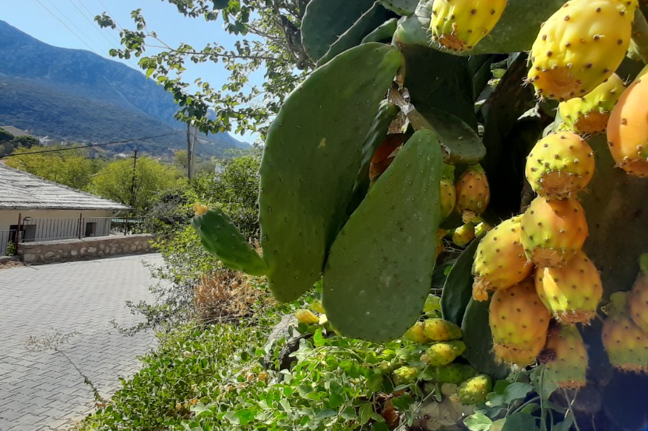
the green cactus pad seen at <311, 149> overall length = 29.0 centimetres
